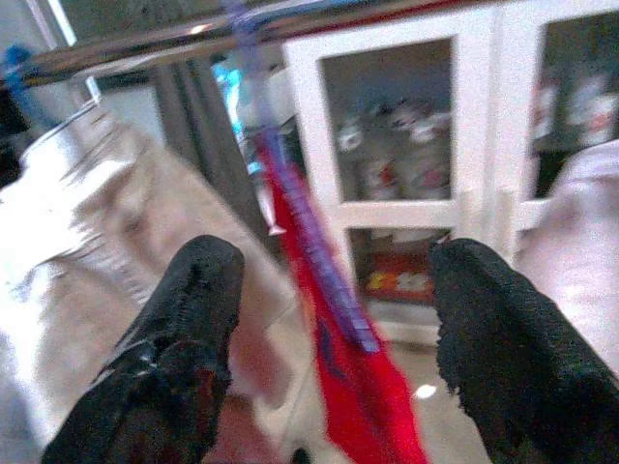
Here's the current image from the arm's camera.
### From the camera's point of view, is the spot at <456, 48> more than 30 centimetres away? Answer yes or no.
yes

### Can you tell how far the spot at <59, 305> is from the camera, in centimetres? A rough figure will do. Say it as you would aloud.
twenty-six centimetres

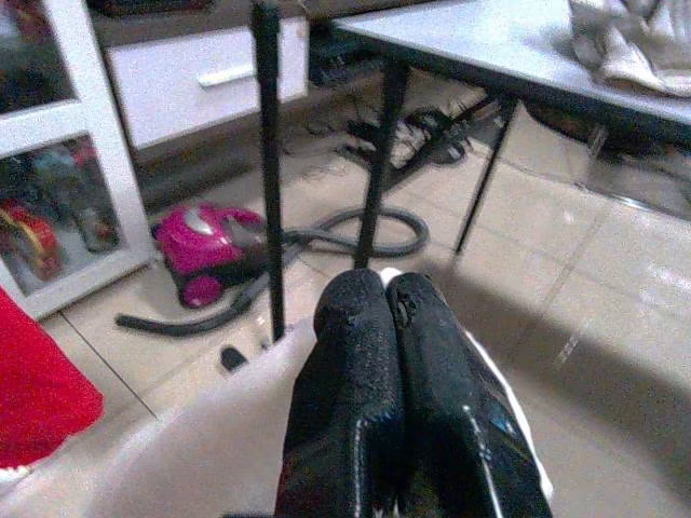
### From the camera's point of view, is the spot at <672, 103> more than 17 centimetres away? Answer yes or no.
yes

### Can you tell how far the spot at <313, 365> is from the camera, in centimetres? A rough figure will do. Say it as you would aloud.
seven centimetres

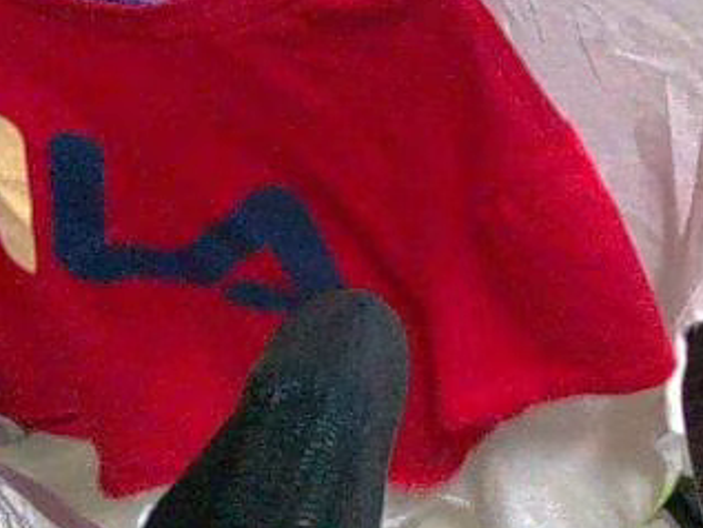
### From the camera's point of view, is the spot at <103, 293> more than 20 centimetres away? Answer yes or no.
yes

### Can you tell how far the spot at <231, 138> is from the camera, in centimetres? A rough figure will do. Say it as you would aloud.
thirty-three centimetres

